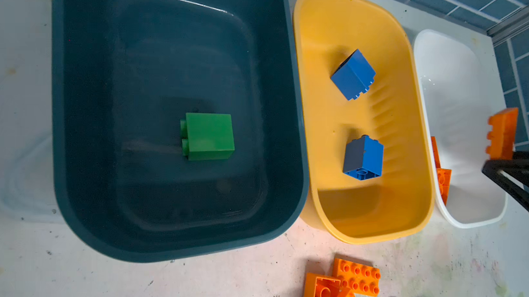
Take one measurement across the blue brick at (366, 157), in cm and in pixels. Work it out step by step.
Physical span ~ 4.4 cm
Opposite edges: (345, 155), (382, 159)
Span in pixels = sqrt((382 - 345)**2 + (159 - 155)**2) = 37 px
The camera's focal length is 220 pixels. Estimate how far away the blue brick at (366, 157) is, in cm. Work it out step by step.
Depth = focal length * physical span / span in pixels = 220 * 4.4 / 37 = 26.2 cm
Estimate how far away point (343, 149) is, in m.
0.28
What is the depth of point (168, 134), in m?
0.20
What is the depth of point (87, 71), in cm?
15.7
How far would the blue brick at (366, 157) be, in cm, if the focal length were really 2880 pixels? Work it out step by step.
Depth = focal length * physical span / span in pixels = 2880 * 4.4 / 37 = 342.5 cm
